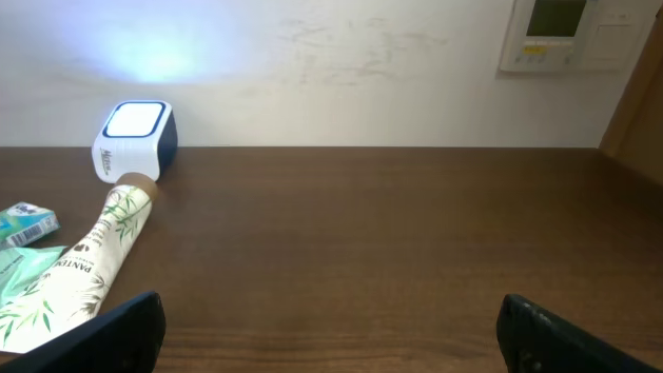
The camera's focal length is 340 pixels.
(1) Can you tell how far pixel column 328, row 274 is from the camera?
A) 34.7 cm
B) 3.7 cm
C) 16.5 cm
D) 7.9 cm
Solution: A)
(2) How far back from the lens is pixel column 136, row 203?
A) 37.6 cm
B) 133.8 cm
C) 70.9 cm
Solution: A)
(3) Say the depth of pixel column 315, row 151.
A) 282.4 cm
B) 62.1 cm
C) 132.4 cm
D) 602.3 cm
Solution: B)
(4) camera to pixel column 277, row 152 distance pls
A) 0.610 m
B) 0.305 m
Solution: A)
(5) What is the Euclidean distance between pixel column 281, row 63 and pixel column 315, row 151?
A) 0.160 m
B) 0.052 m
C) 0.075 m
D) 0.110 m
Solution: A)
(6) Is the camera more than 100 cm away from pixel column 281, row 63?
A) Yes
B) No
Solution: B)
